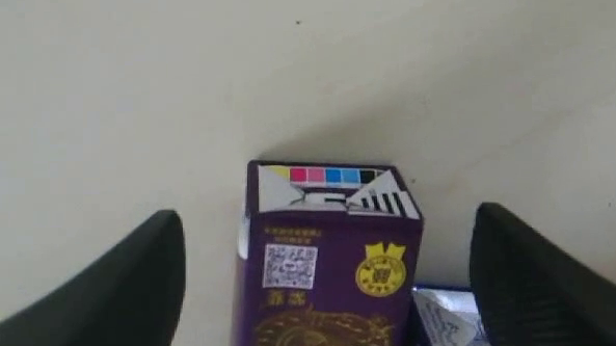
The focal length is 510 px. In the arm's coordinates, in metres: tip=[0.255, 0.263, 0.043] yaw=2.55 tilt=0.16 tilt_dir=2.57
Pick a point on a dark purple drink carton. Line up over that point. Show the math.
Dark purple drink carton: pixel (327, 285)
Where the gripper would land: (316, 198)
Offset right in the picture ≈ 0.003 m
Offset up in the picture ≈ -0.024 m
Picture right, in the arm's axes = (cos(yaw), sin(yaw)) = (cos(2.55), sin(2.55)) = (-0.830, 0.558)
Picture up, in the arm's axes = (-sin(yaw), cos(yaw)) = (-0.558, -0.830)
Move = offset right × picture right + offset up × picture up = 0.003 × (-0.830, 0.558) + (-0.024) × (-0.558, -0.830) = (0.011, 0.022) m
New position = tip + move = (0.255, 0.263) + (0.011, 0.022) = (0.266, 0.285) m
Length of the move = √(0.011² + 0.022²) = 0.025 m
Lined up to begin with (within 0.02 m)? 0.025 ≥ 0.02, so no
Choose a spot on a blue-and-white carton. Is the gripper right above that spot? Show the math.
Blue-and-white carton: pixel (447, 336)
Where the gripper would land: (316, 198)
Offset right in the picture ≈ 0.041 m
Offset up in the picture ≈ -0.048 m
Picture right, in the arm's axes = (cos(yaw), sin(yaw)) = (cos(2.55), sin(2.55)) = (-0.830, 0.558)
Picture up, in the arm's axes = (-sin(yaw), cos(yaw)) = (-0.558, -0.830)
Move = offset right × picture right + offset up × picture up = 0.041 × (-0.830, 0.558) + (-0.048) × (-0.558, -0.830) = (-0.007, 0.063) m
New position = tip + move = (0.255, 0.263) + (-0.007, 0.063) = (0.248, 0.326) m
Length of the move = √((-0.007)² + 0.063²) = 0.063 m
Lined up (within 0.02 m)? 0.063 ≥ 0.02, so no
